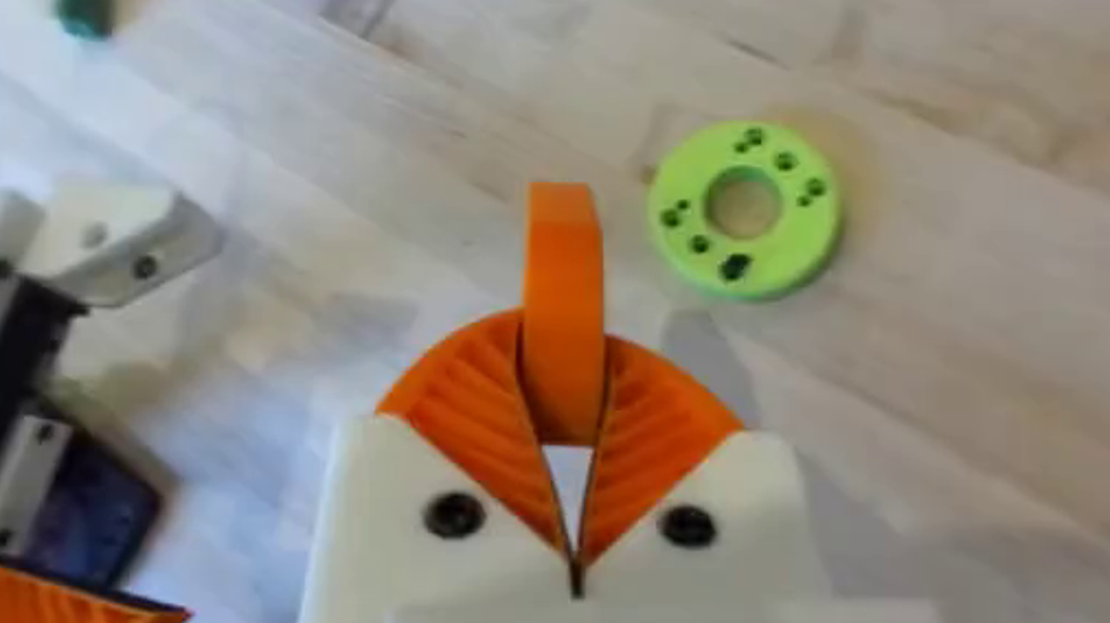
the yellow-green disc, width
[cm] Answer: Somewhere near 9.0 centimetres.
